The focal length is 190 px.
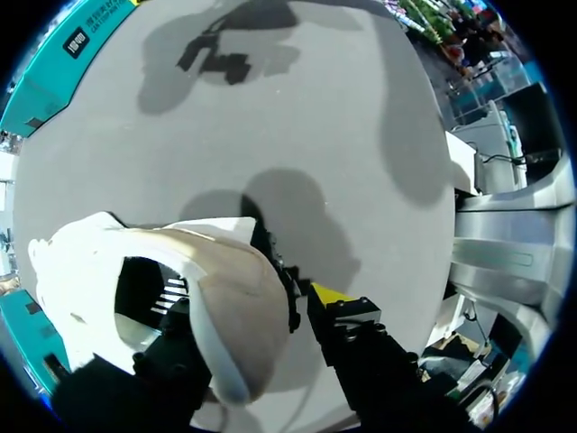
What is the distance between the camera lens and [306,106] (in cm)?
16.1

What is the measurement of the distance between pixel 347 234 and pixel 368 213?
30mm

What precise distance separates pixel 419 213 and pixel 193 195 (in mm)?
234

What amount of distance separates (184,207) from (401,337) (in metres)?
0.29

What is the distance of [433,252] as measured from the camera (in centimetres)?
18.0

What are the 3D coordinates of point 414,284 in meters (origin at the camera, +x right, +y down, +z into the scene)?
(0.157, 0.082, 0.176)

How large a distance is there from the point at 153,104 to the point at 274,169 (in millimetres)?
152

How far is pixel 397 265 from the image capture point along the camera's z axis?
17.3cm

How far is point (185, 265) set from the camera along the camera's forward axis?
2.69 inches

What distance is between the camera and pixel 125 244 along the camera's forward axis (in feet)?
0.23

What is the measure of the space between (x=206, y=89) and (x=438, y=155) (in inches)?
11.46

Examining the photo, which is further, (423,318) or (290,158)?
(423,318)

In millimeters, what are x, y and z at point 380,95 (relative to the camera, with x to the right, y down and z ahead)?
(117, -144, 172)

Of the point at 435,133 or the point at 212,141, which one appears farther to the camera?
the point at 435,133

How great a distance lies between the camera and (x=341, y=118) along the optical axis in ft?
0.54

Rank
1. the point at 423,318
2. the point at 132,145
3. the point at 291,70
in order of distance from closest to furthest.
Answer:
1. the point at 132,145
2. the point at 291,70
3. the point at 423,318

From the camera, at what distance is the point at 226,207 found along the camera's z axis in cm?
15.2

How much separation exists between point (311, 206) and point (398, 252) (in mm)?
109

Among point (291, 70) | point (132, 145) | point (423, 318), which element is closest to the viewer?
point (132, 145)

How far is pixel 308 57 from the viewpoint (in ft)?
0.53

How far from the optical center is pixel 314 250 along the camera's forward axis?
161 mm

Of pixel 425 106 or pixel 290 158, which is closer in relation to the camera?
pixel 290 158

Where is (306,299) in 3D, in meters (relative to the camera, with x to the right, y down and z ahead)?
(0.022, 0.076, 0.161)
